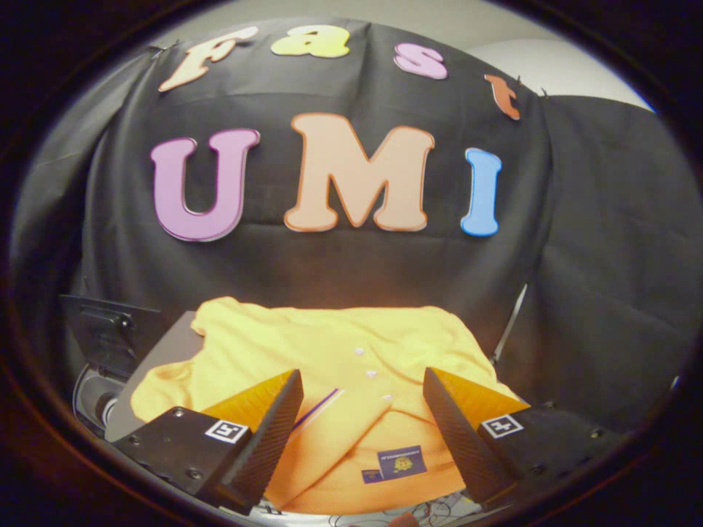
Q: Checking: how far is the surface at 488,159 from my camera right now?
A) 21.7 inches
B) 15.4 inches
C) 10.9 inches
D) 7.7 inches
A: A)
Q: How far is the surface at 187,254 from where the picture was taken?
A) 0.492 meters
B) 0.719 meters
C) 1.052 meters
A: A)
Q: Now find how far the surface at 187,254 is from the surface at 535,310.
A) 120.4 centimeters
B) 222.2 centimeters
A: A)
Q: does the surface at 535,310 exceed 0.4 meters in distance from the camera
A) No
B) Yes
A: B)
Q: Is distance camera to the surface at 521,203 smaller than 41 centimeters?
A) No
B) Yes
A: A)
